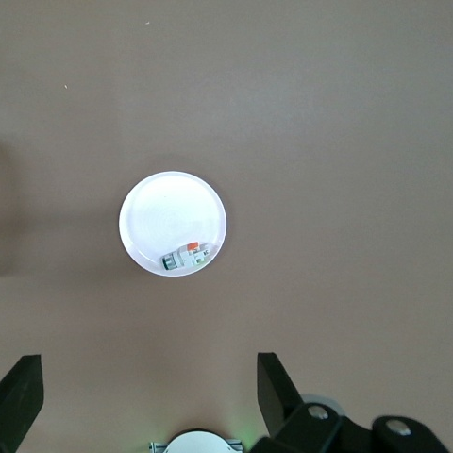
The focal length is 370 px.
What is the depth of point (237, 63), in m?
0.588
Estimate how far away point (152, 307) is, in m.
0.679
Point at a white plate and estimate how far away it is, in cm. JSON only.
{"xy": [172, 212], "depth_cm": 63.9}
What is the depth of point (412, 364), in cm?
68.7
